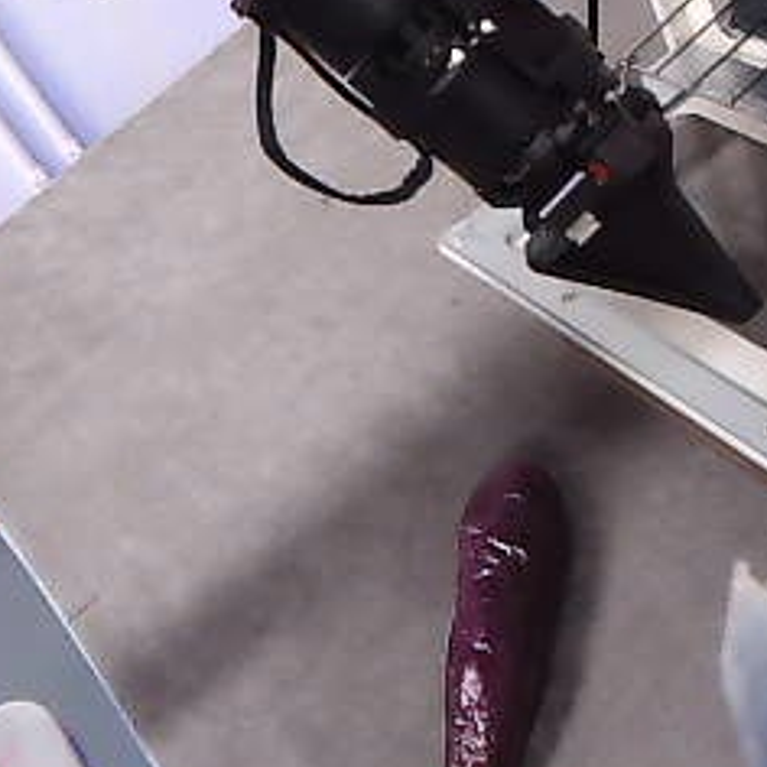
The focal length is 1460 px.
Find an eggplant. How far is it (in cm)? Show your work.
Pixel: (511, 537)
Endpoints: (445, 666), (545, 676)
Span in the image = √((545 − 445)² + (676 − 666)²) = 100 px
Physical span ≈ 3.9 cm
Depth = focal length × physical span / span in the image = 1460 × 3.9 / 100 = 56.9 cm
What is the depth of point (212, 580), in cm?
69.1
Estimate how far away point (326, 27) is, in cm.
46.8
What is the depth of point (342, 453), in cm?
70.4
